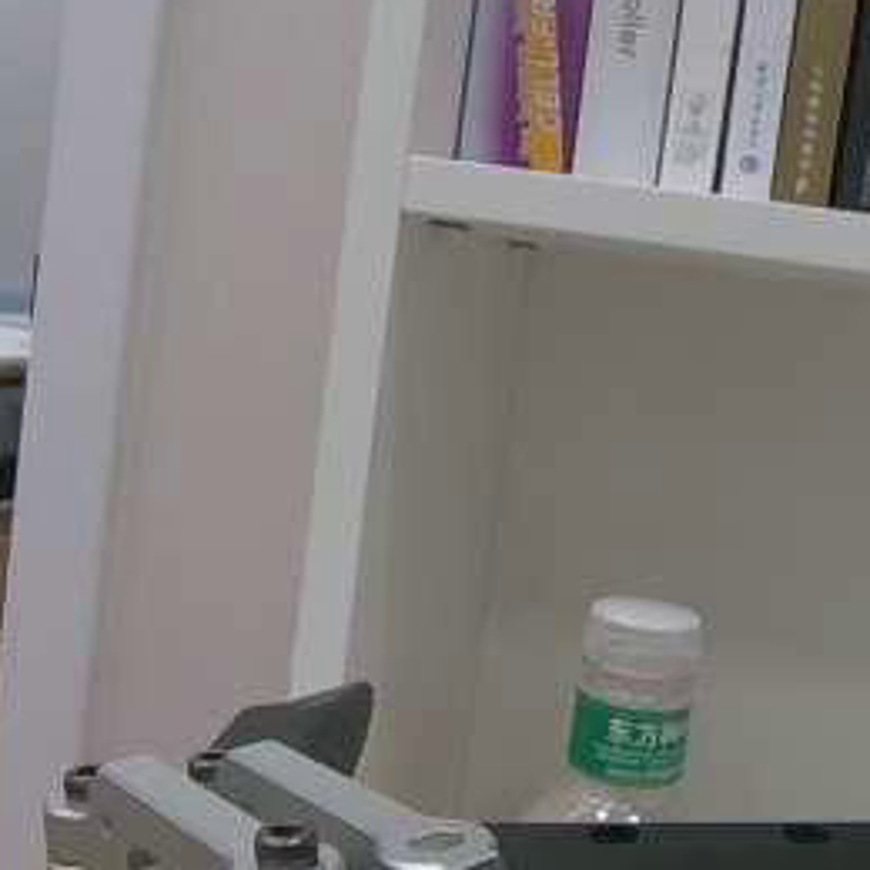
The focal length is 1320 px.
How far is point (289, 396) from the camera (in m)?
0.686
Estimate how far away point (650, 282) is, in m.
0.646
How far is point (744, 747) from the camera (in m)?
0.658
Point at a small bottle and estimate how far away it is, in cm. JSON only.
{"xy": [644, 647], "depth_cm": 44.1}
